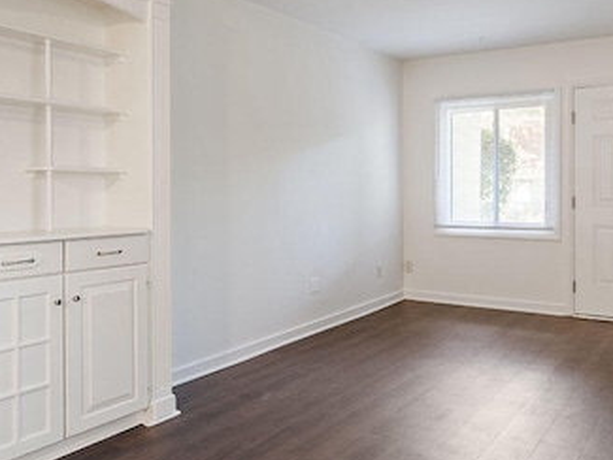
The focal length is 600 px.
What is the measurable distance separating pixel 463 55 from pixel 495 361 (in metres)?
3.02

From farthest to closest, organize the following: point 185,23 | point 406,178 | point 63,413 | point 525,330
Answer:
1. point 406,178
2. point 525,330
3. point 185,23
4. point 63,413

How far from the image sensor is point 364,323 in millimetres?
5100

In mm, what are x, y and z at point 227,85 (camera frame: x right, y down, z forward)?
(-505, -960, 4010)

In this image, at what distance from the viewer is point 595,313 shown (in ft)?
16.2

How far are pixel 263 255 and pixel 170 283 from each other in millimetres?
1140

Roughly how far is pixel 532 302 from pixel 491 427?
2.68 m

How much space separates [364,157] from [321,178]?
69cm

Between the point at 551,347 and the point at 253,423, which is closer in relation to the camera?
the point at 253,423

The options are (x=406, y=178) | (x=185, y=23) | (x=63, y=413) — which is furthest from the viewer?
(x=406, y=178)

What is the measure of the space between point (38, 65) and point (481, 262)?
4.04m

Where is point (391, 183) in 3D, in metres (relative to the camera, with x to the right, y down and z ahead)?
(0.85, -0.46, 5.82)

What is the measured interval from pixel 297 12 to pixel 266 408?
2.77 m

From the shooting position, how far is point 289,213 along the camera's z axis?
4576 mm

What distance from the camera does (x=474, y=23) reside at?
14.6 ft

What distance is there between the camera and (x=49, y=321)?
107 inches

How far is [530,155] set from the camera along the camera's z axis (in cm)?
528

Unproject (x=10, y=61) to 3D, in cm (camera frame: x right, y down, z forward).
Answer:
(-134, -78, 292)

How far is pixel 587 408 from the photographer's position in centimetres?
302

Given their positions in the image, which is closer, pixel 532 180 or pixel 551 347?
pixel 551 347

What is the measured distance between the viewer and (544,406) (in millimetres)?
3078

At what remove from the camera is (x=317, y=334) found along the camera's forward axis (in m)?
4.77

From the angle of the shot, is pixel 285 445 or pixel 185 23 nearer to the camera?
pixel 285 445
